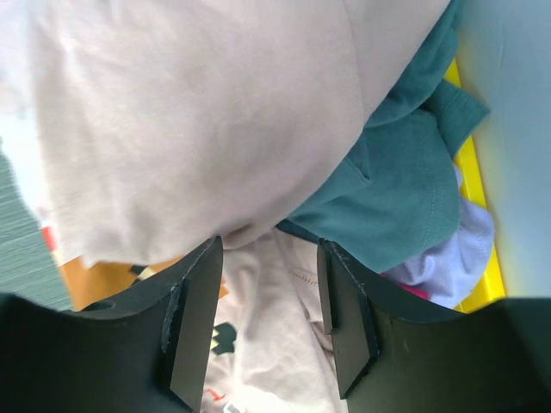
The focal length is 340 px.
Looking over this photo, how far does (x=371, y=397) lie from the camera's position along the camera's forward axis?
7.7cm

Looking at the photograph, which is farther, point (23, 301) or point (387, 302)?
point (387, 302)

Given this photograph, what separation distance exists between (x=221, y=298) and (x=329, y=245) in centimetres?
8.3

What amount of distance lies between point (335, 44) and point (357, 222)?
0.09 metres

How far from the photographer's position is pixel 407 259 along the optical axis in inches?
8.37

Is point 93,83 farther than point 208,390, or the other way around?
point 208,390

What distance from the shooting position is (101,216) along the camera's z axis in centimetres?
14.4

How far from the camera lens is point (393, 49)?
0.15 m

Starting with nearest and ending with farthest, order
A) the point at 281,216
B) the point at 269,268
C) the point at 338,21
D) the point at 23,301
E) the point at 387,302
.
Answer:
1. the point at 23,301
2. the point at 387,302
3. the point at 338,21
4. the point at 281,216
5. the point at 269,268

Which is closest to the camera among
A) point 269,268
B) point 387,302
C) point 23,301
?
point 23,301

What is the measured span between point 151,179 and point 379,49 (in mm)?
115

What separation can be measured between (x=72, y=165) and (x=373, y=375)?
140 millimetres

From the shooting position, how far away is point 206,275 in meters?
0.12

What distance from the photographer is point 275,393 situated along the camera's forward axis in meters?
0.20

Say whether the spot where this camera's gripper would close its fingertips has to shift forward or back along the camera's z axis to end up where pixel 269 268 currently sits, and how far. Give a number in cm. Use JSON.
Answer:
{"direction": "forward", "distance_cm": 4.0}

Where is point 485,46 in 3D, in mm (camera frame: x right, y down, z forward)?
(111, -85, 178)

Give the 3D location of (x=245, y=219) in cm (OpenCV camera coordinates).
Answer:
(-1.4, 0.6, 15.6)

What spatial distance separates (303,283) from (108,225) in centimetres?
11.2

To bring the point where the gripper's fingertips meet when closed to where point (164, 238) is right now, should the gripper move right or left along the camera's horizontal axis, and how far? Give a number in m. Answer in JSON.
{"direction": "left", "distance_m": 0.047}

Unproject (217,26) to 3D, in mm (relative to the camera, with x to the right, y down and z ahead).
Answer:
(-23, -71, 132)

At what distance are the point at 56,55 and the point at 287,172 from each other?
0.11 m

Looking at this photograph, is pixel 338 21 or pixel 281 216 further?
pixel 281 216

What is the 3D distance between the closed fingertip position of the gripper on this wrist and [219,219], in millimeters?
26

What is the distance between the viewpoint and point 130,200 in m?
0.14

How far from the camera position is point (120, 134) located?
14.2cm

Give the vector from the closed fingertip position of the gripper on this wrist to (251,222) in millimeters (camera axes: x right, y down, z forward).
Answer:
(-9, -10, 10)

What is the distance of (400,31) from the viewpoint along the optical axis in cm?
15.3
